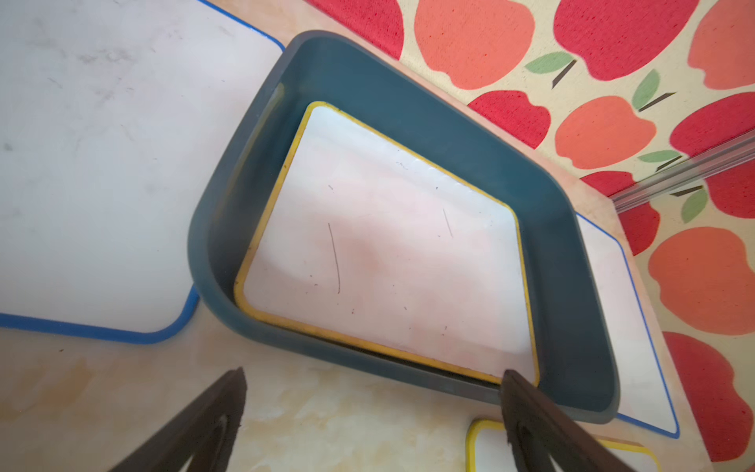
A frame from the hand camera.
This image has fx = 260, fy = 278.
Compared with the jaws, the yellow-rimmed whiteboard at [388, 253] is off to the right.
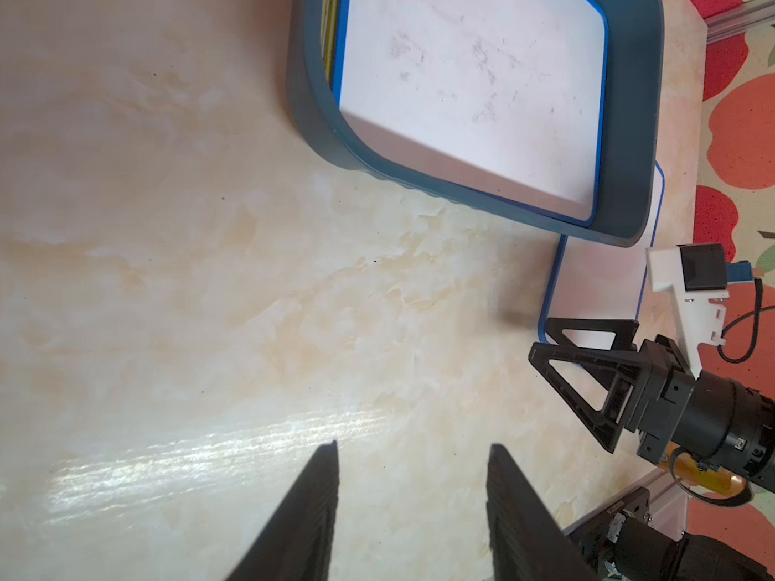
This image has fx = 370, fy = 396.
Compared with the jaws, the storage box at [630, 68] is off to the right.
